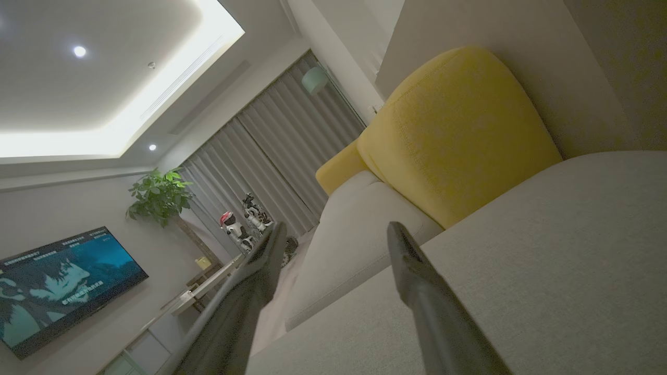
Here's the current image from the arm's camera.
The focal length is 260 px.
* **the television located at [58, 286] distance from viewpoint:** 202 centimetres.
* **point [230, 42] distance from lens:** 278 centimetres.
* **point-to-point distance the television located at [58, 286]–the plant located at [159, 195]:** 141 centimetres.
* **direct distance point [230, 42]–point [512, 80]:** 311 centimetres.
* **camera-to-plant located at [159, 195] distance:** 317 centimetres.
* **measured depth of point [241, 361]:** 7 centimetres.
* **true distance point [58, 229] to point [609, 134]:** 367 centimetres.
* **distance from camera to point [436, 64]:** 59 centimetres.
